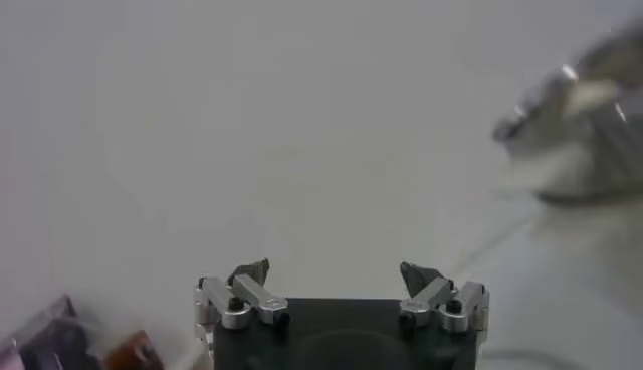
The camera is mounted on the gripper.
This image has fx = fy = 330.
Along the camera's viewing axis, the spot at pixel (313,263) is 669 mm out.
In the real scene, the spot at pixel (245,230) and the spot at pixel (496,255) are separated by 480 mm, point to point.
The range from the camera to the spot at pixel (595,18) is 607 mm.
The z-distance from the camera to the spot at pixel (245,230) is 676 mm.
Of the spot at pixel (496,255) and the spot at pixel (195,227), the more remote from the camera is the spot at pixel (195,227).
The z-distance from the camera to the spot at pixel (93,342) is 687 mm.
